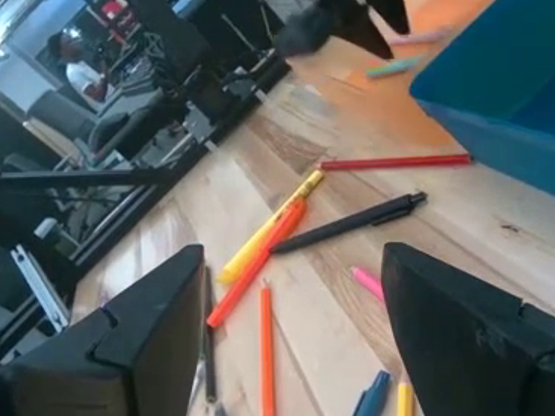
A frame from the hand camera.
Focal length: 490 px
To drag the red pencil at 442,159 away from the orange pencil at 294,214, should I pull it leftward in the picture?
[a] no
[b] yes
a
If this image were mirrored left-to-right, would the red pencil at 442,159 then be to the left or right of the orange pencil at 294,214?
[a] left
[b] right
a
